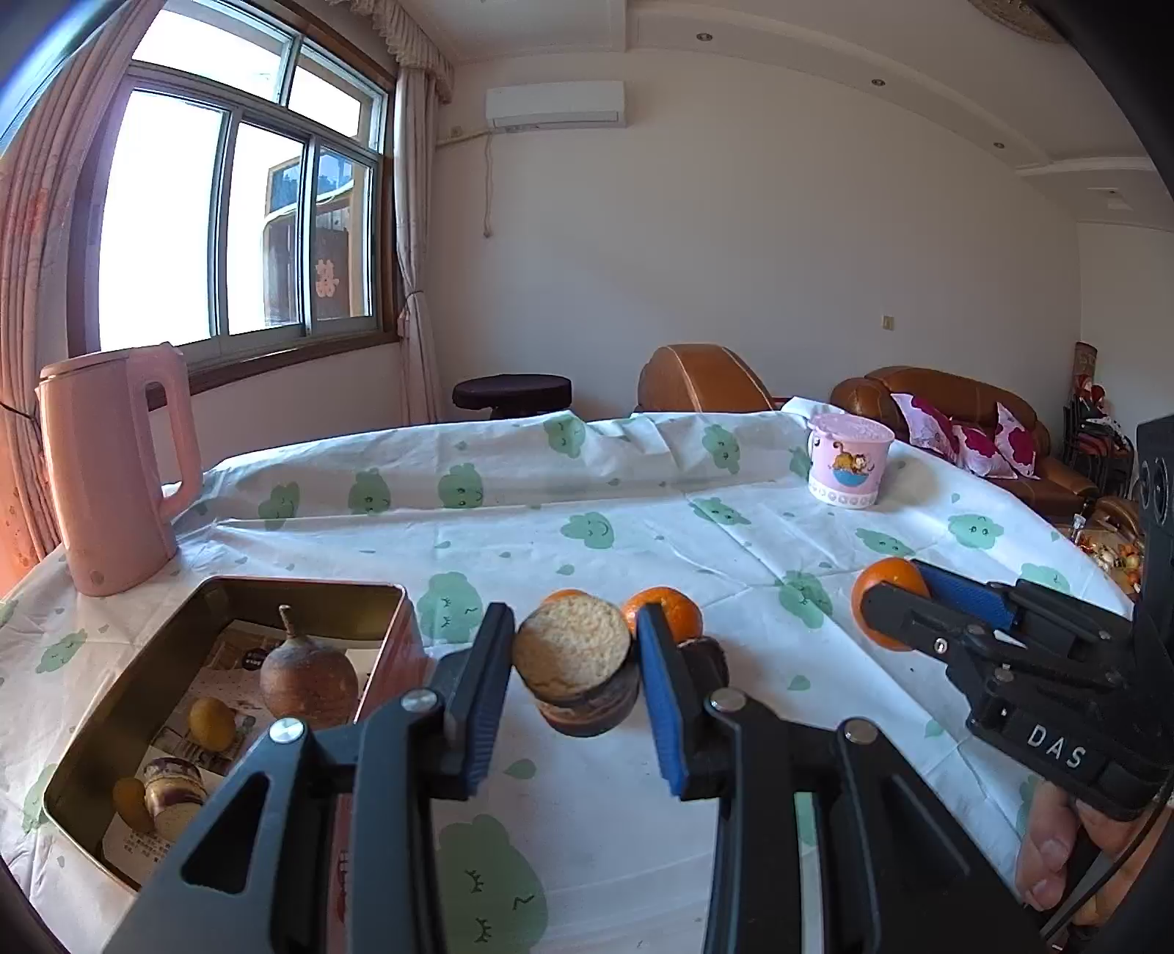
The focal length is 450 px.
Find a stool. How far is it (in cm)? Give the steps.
Location: (515, 395)
Opposite edges: (453, 400), (570, 390)
Apparent size = sqrt((570 - 453)^2 + (400 - 390)^2) = 117 px
True size: about 56.3 cm
Depth = focal length * true size / apparent size = 450 * 56.3 / 117 = 216.5 cm
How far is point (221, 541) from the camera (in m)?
0.33
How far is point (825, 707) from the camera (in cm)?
18.9
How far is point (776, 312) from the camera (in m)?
2.25
